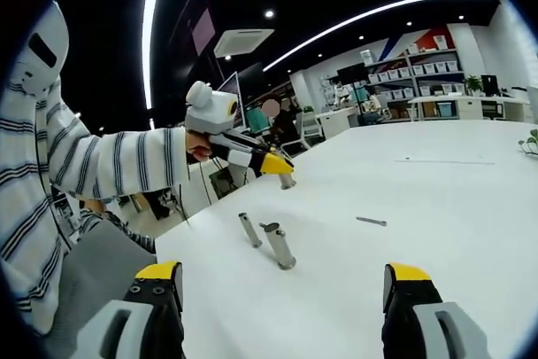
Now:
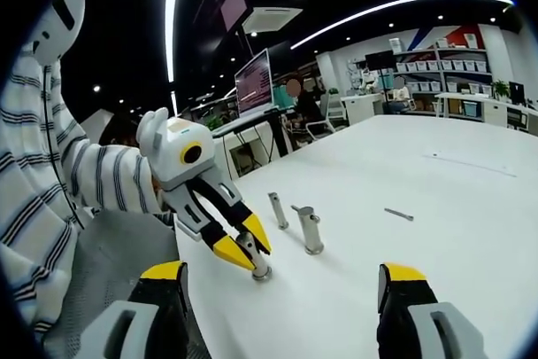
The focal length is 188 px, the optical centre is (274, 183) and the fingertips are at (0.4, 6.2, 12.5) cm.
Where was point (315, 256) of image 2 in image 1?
[288, 271]
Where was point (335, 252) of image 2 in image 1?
[308, 265]
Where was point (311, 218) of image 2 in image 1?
[277, 233]
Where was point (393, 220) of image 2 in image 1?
[366, 227]
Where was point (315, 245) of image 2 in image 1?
[286, 260]
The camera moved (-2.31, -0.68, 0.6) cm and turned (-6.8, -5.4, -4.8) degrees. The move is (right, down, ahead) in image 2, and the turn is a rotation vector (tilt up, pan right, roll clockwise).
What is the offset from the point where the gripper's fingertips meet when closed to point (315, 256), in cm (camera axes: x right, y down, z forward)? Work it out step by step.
Match in image 1: (288, 271)
Lens distortion: too large to triangulate
Depth by eye ≈ 22.9 cm
Right of the camera ≈ 5.3 cm
Down from the camera ≈ 9.5 cm
From the fingertips = (right, down, depth) - fingertips = (5.3, 9.5, 22.9) - (0.4, 6.2, 12.5) = (4.9, 3.3, 10.4) cm
Between the fingers? no
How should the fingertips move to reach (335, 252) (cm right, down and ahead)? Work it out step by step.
Match in image 1: (308, 265)
Lens distortion: too large to triangulate
Depth by eye ≈ 22.4 cm
Right of the camera ≈ 7.9 cm
Down from the camera ≈ 8.9 cm
From the fingertips = (right, down, depth) - fingertips = (7.9, 8.9, 22.4) - (0.4, 6.2, 12.5) = (7.5, 2.7, 9.9) cm
Between the fingers? no
